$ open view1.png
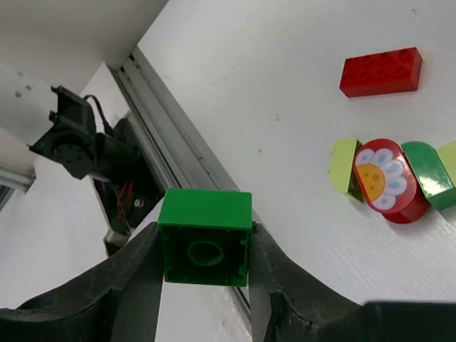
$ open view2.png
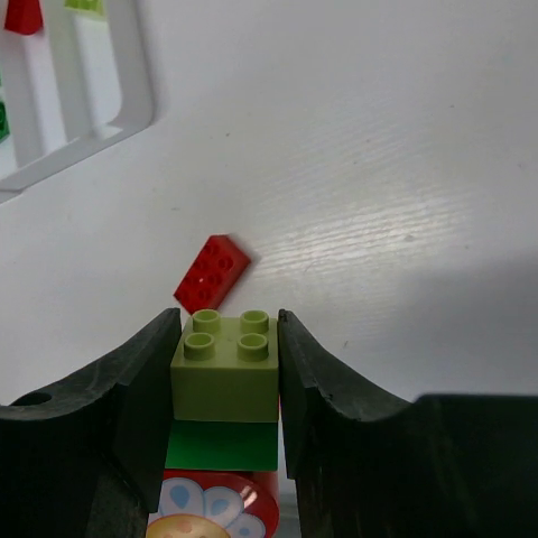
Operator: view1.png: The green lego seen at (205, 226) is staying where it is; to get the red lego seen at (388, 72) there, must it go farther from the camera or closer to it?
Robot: closer
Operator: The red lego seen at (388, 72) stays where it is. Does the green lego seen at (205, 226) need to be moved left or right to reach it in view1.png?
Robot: right
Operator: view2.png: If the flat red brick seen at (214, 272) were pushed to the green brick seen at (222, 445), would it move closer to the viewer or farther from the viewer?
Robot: closer
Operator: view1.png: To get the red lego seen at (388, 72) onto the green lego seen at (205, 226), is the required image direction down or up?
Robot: down
